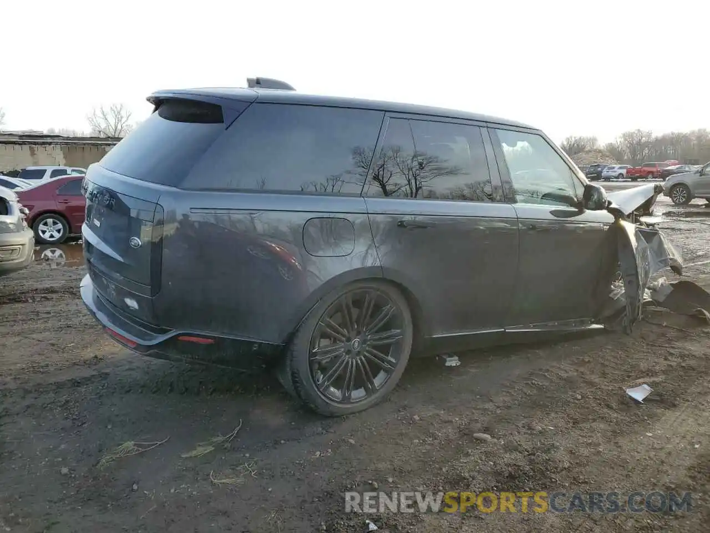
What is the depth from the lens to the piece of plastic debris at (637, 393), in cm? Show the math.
Opposite edges: (626, 388), (643, 402)
Real span across the line of sight ≈ 14.6 cm
Span in the image = √((643 − 626)² + (402 − 388)²) = 22 px
Focal length ≈ 560 px
Depth = focal length × real span / span in the image = 560 × 14.6 / 22 = 371.6 cm
